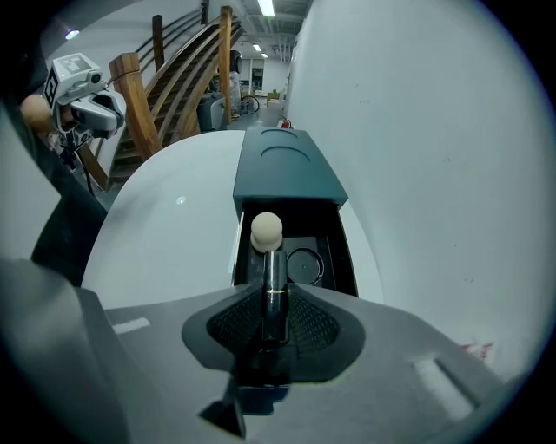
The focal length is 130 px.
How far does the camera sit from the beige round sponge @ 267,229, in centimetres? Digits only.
14.1

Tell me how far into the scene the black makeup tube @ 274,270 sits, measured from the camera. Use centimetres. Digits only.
12.0

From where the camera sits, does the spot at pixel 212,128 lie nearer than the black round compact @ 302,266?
No.

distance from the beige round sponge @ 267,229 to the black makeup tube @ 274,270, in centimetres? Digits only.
4.4

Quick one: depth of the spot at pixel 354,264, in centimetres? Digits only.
18.7

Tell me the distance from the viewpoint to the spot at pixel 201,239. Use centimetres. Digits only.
18.4

